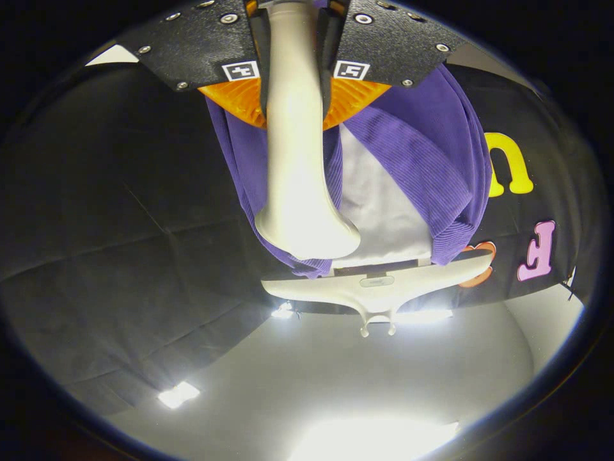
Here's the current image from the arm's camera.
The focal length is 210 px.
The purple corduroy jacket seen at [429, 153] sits 18.6 centimeters from the camera.
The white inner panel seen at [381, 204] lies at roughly 25.8 centimeters from the camera.
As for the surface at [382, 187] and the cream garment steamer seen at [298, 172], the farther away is the surface at [382, 187].
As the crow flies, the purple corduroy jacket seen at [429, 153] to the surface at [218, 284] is 80.6 centimeters.
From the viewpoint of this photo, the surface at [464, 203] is 19.8 centimeters away.
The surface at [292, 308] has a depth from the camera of 116.2 centimeters.
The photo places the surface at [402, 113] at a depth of 19.3 centimeters.
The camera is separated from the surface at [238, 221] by 82.2 centimeters.
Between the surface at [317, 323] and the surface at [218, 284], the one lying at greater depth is the surface at [317, 323].
